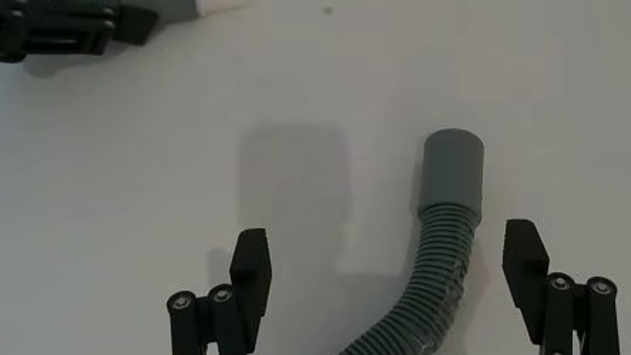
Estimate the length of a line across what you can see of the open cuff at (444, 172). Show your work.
Real size: about 2.6 cm
Opposite edges: (422, 170), (481, 176)
Apparent size = sqrt((481 - 422)^2 + (176 - 170)^2) = 59 px
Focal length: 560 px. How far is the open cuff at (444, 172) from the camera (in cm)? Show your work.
Depth = focal length * real size / apparent size = 560 * 2.6 / 59 = 24.7 cm
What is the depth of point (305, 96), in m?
0.28
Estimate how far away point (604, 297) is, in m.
0.14
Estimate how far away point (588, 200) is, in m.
0.26
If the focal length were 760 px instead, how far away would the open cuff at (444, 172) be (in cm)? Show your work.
Depth = focal length * real size / apparent size = 760 * 2.6 / 59 = 33.5 cm
